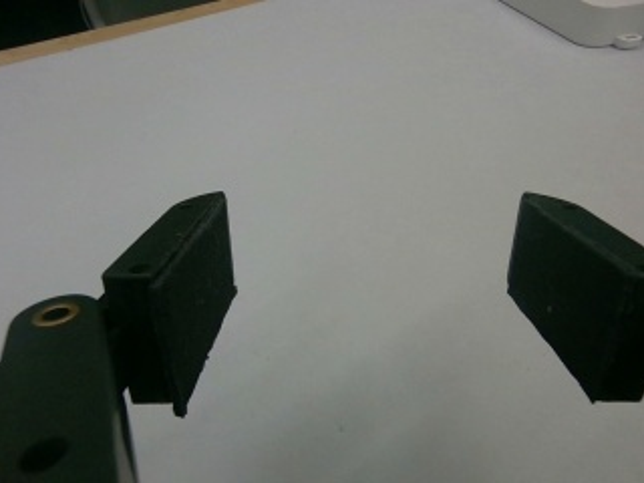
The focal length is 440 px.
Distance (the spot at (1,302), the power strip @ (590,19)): 17.0 inches
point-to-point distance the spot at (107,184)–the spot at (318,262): 5.5 inches
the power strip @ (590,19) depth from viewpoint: 13.2 inches
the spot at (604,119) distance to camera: 10.7 inches
